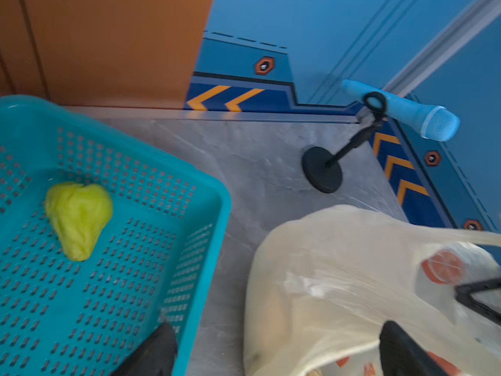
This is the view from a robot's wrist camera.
To center on the teal perforated basket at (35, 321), the arm must translate left.
The fingertips would come level with the teal perforated basket after a forward move of 12.9 cm.
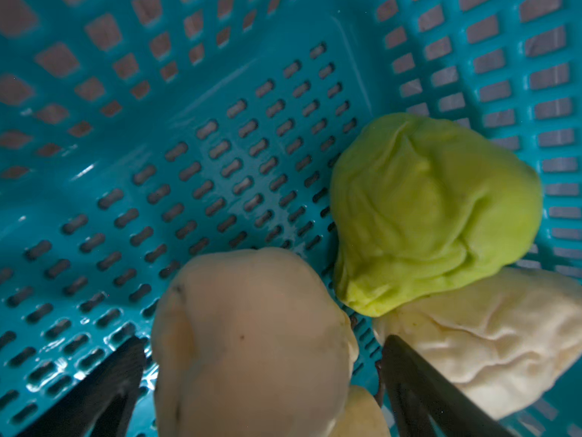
To center on the teal basket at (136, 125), the arm must translate left.
The fingertips would come level with the teal basket after a forward move of 3.2 cm.
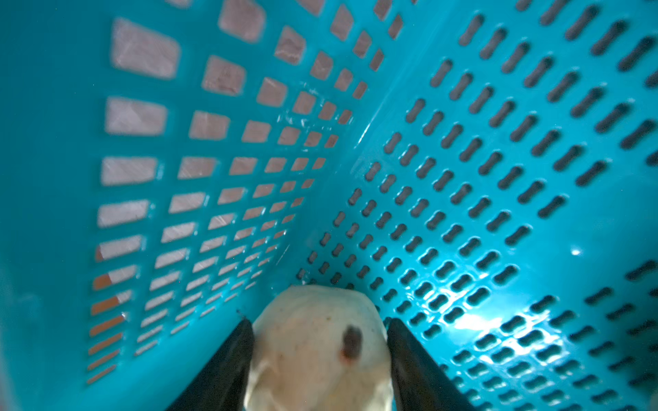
To center on the teal basket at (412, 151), the arm must translate right.
The fingertips would come level with the teal basket after a forward move of 4.1 cm.
